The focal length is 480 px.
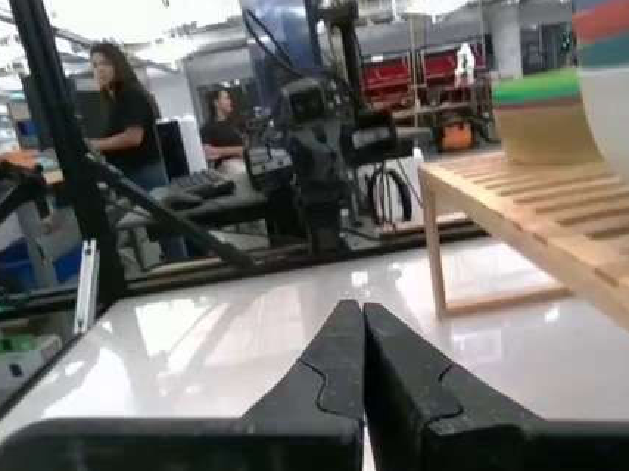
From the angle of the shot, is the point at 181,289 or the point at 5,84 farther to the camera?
the point at 5,84

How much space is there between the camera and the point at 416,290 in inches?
25.02

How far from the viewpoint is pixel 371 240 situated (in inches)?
32.01

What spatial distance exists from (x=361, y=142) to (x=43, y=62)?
496mm

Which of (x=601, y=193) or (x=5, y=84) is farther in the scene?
(x=5, y=84)

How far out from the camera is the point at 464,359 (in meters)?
0.457

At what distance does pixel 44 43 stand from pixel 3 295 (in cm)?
45.1

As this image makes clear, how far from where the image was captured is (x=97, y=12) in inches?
160.13

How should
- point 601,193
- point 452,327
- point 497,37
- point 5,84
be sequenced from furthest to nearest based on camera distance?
1. point 497,37
2. point 5,84
3. point 452,327
4. point 601,193

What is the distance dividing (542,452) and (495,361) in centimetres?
44.9

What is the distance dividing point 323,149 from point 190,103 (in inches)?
162.95

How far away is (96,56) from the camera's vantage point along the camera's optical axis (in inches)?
112.63

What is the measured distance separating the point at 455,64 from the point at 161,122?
3.161 m

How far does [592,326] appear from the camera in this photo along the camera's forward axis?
1.561 ft

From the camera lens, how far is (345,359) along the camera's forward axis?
77 millimetres

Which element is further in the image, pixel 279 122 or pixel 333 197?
pixel 333 197

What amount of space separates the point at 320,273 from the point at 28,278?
216.1 cm

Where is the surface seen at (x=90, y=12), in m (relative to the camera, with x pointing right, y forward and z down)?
(-1.889, 4.061, -1.882)

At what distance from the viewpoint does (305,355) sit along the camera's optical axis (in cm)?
7.9

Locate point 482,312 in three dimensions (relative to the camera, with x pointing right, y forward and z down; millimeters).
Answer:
(191, 544, 88)

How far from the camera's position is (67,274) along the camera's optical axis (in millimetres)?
2578

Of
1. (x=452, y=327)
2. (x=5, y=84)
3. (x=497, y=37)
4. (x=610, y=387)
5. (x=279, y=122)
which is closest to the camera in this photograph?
(x=610, y=387)

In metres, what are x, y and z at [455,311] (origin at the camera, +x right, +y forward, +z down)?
(0.163, 0.550, 0.087)
